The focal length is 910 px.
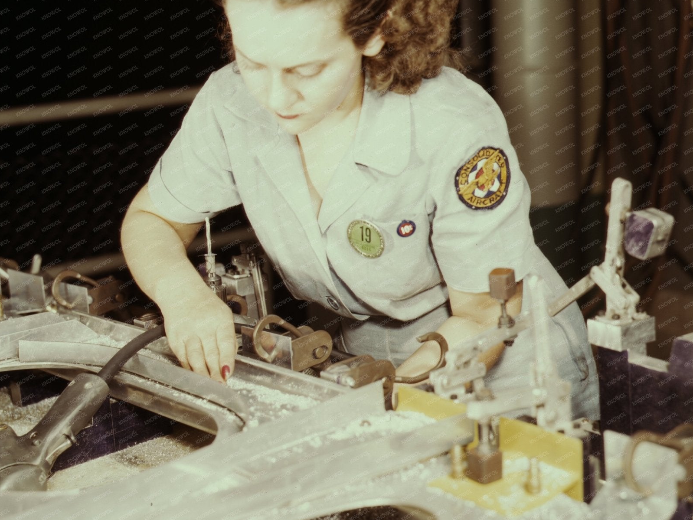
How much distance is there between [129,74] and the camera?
133 inches

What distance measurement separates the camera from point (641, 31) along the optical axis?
4275 millimetres

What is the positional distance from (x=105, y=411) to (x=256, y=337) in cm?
31

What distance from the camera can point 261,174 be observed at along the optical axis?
5.71 ft

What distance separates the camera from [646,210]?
1039 mm

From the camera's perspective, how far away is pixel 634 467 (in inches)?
39.6

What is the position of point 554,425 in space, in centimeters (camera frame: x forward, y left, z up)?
(110, -25, -20)

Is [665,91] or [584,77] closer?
[584,77]

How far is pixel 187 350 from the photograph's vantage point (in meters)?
1.45

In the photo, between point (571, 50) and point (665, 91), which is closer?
point (571, 50)

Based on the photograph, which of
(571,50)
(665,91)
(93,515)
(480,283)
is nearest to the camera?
(93,515)

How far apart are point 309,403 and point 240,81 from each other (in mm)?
734

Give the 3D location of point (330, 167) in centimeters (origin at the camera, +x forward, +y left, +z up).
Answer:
(168, 3, 17)

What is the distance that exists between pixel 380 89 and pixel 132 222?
0.59 meters

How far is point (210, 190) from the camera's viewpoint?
5.95 feet

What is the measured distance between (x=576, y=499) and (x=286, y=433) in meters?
0.36

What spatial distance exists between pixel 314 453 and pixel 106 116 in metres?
2.53

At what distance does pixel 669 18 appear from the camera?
13.8 feet

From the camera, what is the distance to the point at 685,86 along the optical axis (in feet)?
13.3

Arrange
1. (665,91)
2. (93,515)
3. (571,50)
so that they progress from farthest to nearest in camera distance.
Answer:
(665,91) > (571,50) > (93,515)

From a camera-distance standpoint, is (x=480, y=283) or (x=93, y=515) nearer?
(x=93, y=515)

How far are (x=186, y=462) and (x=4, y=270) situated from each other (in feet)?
3.35

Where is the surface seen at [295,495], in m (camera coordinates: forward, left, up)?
(1.05, 0.06, -0.27)
